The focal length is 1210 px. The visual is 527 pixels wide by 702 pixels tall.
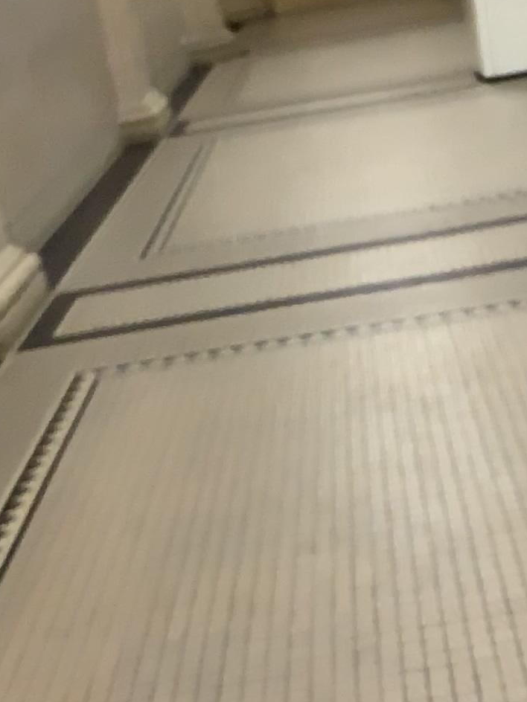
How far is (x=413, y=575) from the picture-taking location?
8.59ft

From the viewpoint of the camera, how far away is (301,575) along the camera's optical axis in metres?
2.71

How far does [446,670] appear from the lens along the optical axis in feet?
7.53

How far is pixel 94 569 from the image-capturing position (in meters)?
2.92

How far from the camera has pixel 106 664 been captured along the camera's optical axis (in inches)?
100

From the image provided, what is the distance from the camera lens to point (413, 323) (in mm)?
4048

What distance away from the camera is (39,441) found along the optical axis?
3.72 meters

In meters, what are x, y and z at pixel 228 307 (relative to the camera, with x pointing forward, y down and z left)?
(4.53, -0.16, 0.13)

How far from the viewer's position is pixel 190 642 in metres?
2.56

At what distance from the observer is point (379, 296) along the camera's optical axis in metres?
4.36
